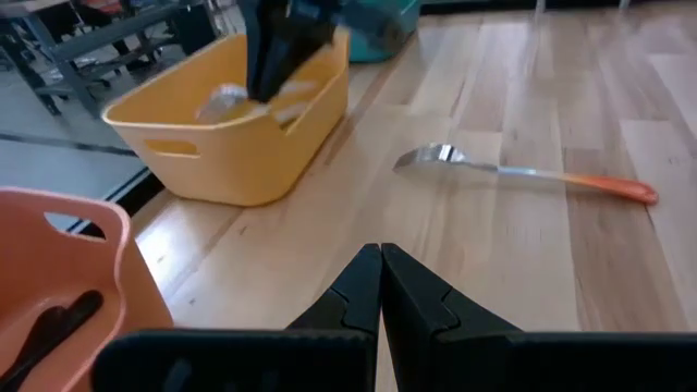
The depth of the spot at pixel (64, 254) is 8.7 inches.
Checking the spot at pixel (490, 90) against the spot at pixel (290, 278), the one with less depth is the spot at pixel (290, 278).
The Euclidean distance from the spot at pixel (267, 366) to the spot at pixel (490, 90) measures 15.2 inches.
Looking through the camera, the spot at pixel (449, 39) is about 19.6 inches away.
